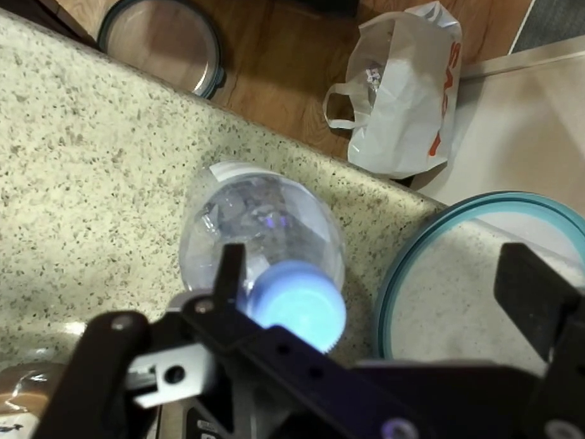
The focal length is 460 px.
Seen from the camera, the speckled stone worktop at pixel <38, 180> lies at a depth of 14.0 inches.
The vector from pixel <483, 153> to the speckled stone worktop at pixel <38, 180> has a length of 34.2 inches.
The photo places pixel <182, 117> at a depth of 14.6 inches.
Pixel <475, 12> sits 50.2 inches from the camera.
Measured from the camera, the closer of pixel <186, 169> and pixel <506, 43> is pixel <186, 169>.
